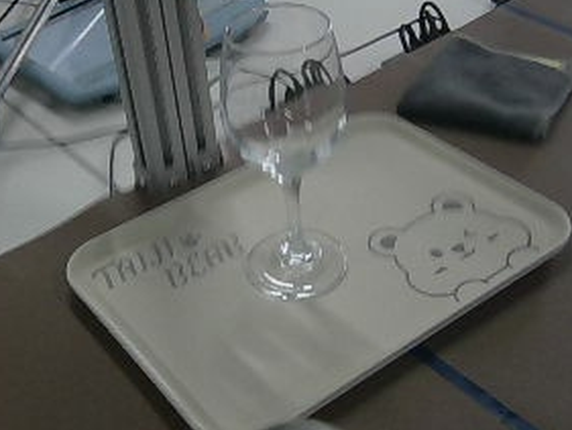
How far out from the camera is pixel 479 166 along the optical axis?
2.137ft

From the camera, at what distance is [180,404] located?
20.51 inches

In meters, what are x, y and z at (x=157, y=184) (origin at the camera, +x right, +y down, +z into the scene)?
(-0.088, -0.021, 0.645)

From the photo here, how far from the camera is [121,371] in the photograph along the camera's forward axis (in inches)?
21.05

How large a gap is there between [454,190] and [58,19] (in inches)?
19.84

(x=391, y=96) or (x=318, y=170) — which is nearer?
(x=318, y=170)

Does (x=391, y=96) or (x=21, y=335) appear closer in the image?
(x=21, y=335)

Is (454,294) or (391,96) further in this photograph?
(391,96)

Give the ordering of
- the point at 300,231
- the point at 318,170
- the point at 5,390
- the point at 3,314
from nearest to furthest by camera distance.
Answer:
the point at 5,390 → the point at 3,314 → the point at 300,231 → the point at 318,170

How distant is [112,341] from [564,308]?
0.268 metres

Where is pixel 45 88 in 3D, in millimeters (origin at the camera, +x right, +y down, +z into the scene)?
(-228, -120, 887)

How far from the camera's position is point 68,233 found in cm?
60.7

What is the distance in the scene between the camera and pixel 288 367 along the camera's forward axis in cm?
54.0

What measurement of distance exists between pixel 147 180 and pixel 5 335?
0.153 meters

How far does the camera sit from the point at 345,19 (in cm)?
97.0

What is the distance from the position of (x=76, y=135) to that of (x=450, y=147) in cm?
35.0

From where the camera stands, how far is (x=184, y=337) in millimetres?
552

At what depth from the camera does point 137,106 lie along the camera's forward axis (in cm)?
65.3

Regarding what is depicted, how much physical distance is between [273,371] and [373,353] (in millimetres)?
59

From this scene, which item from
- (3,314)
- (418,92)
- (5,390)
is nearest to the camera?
(5,390)

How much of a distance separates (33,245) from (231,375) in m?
0.161

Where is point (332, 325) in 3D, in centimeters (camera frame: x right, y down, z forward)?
(2.7, 6.5, 56.1)

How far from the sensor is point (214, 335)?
1.816ft
